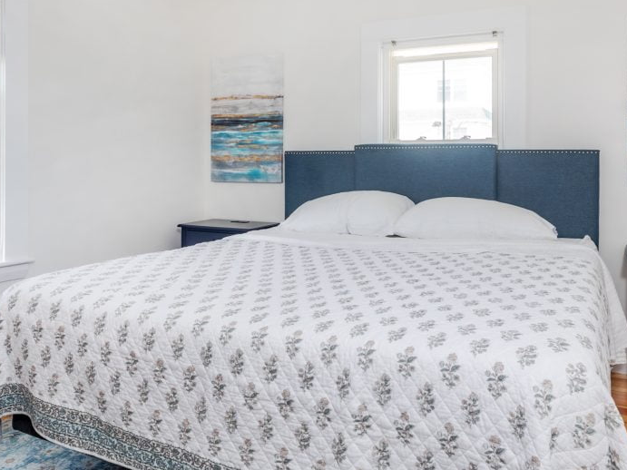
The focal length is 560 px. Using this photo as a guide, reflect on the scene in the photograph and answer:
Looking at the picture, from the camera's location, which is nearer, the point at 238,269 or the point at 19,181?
the point at 238,269

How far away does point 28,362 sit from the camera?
185cm

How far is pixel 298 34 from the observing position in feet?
12.8

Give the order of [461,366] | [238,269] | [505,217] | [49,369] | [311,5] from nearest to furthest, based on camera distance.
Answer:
[461,366]
[49,369]
[238,269]
[505,217]
[311,5]

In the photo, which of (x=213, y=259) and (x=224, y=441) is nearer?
(x=224, y=441)

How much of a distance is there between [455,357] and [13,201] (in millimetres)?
2583

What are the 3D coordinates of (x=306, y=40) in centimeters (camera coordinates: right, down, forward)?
(-5, -136, 388)

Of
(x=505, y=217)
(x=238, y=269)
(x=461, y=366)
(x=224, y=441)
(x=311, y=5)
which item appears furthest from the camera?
(x=311, y=5)

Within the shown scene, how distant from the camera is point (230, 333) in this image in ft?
4.83

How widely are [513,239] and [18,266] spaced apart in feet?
8.34

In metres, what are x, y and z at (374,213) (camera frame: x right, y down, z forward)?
(0.34, -0.12, 3.08)

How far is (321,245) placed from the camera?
9.08 ft

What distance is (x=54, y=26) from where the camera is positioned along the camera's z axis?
10.3ft

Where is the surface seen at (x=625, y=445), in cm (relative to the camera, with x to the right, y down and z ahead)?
(62, 41, 111)

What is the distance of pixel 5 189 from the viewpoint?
9.61ft

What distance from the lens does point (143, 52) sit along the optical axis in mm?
3741

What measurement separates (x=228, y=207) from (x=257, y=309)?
2.77 m

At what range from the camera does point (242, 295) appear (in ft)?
5.70

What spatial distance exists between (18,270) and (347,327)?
2307 mm

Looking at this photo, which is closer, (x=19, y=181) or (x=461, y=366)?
(x=461, y=366)

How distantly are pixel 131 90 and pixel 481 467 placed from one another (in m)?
3.25

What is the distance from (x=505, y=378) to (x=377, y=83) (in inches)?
109

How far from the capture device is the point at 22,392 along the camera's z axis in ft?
6.21
